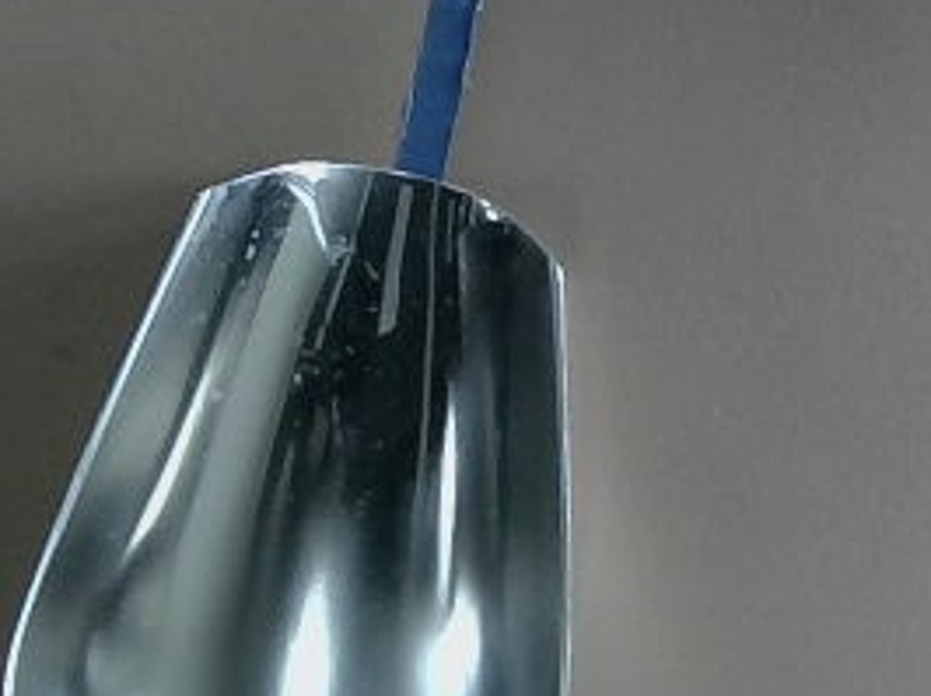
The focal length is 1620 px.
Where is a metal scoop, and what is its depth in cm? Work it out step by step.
Location: (292, 655)
Edges: (12, 647), (565, 647)
Size in pixels = 565 - 12 = 553 px
Physical size ≈ 9.9 cm
Distance from the camera = focal length * physical size / size in pixels = 1620 * 9.9 / 553 = 29.0 cm
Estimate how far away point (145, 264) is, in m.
0.325
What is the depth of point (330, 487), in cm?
30.3
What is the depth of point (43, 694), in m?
0.288
